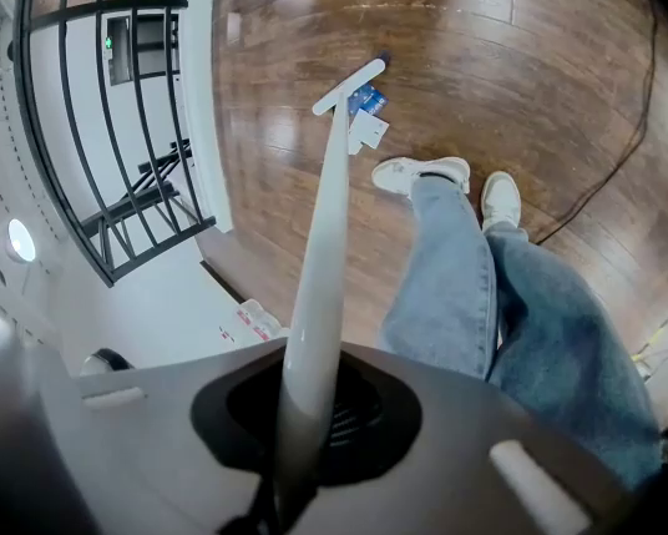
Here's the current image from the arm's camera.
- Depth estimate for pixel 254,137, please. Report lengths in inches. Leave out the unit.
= 28.1
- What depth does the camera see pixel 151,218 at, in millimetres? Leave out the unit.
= 2489
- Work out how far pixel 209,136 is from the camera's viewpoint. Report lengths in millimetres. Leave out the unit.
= 828
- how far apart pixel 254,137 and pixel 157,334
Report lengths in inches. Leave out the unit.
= 98.3
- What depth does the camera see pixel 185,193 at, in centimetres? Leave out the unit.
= 141.5
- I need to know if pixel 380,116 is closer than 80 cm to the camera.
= yep
